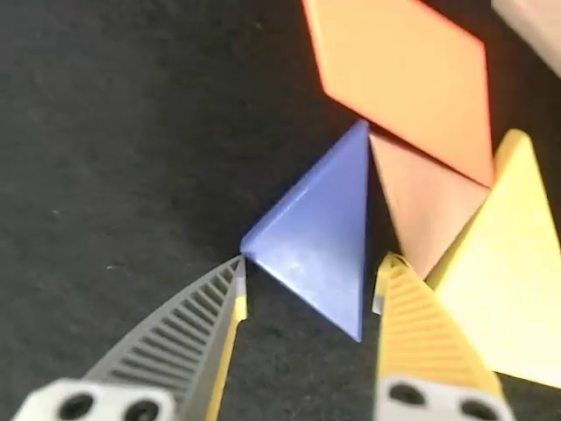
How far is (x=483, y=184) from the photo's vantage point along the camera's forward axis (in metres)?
0.10

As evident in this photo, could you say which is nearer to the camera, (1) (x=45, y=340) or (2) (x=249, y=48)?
(2) (x=249, y=48)

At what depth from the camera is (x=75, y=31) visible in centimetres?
9.1

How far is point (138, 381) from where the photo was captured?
0.261 feet

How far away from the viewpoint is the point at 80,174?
0.10 metres

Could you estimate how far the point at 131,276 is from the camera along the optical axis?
0.381ft

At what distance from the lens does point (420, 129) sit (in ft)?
0.33

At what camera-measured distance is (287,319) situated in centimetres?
12.1

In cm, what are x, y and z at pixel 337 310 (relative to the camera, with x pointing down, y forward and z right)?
(3.0, 11.4, 1.9)

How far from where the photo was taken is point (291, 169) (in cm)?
10.3

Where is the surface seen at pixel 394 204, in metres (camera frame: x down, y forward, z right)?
(0.000, 0.109, 0.033)

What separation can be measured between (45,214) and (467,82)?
0.11 m

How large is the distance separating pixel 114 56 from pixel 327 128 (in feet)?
0.17

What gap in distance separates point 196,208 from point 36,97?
4.7cm

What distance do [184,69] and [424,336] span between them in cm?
8.2

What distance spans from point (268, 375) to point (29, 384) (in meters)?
0.08

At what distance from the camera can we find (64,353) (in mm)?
128

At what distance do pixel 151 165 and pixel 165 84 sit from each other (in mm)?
21

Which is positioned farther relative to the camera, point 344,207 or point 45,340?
point 45,340

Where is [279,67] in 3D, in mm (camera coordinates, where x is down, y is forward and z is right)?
(-32, 93, 2)

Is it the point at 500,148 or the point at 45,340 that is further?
the point at 45,340
